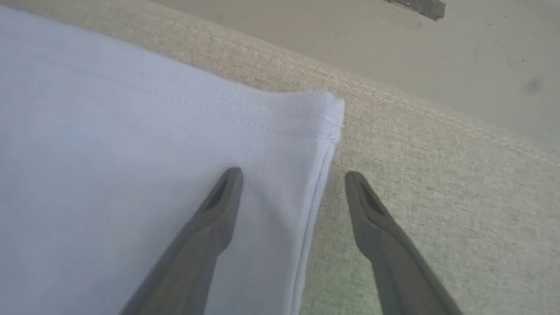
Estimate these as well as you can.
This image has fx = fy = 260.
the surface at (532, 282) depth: 5.2 inches.
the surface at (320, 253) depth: 4.4 inches.
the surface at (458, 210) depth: 4.9 inches.
